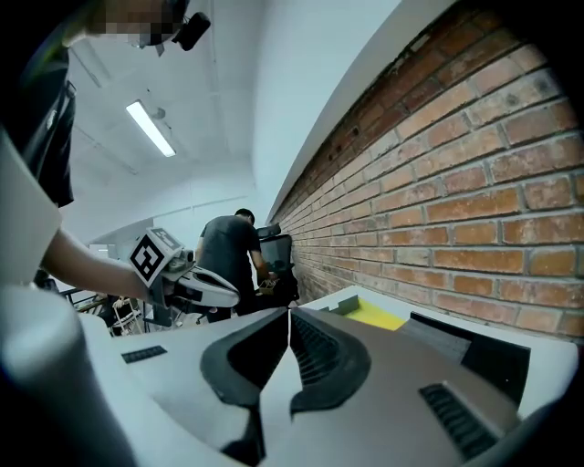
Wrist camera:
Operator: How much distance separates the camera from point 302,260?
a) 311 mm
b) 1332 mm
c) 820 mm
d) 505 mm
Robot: b
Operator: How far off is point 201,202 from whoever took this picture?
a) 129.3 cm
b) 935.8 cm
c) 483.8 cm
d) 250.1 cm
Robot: d
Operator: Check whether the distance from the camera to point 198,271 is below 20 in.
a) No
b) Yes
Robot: b
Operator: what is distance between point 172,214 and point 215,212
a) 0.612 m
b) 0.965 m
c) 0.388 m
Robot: b
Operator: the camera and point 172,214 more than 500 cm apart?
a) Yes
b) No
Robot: b
